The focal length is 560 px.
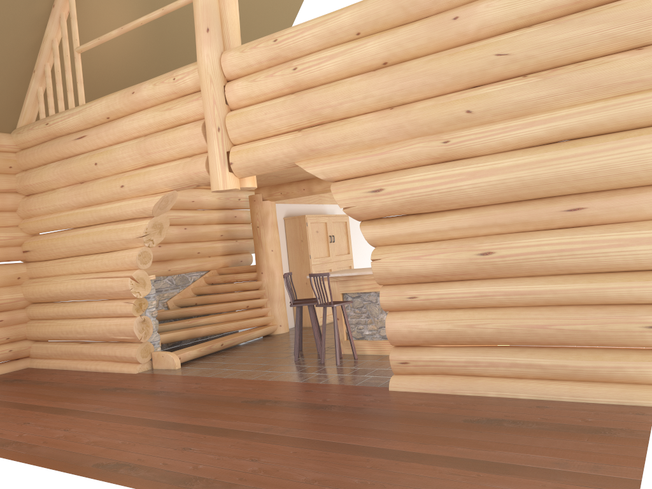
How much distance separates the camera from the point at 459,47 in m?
5.95

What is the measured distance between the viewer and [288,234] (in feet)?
40.5

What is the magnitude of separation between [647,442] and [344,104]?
178 inches

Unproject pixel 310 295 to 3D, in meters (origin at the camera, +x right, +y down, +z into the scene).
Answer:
(-0.33, 1.09, 12.11)

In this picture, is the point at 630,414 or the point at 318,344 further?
the point at 318,344

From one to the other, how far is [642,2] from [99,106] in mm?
7690

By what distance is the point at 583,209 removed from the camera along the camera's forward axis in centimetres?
534

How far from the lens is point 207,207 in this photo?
12.1 meters

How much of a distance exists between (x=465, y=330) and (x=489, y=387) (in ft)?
2.03

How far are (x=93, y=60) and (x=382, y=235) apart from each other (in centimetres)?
766

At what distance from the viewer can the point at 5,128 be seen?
1050cm

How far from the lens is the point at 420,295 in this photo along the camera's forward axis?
20.4 feet

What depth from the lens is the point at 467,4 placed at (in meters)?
5.90

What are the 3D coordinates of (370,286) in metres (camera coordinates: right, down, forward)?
(0.67, 0.63, 8.45)

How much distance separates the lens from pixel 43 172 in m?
10.0

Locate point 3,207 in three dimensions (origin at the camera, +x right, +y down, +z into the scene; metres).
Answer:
(-5.89, -0.68, 10.31)

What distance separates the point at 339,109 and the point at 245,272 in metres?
6.11

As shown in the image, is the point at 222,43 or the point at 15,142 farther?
the point at 15,142

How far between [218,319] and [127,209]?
3.03m

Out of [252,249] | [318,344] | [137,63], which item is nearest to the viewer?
[318,344]

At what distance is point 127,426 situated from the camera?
600cm

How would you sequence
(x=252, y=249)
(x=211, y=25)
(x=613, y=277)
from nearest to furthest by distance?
1. (x=613, y=277)
2. (x=211, y=25)
3. (x=252, y=249)

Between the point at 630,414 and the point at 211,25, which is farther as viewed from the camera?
the point at 211,25
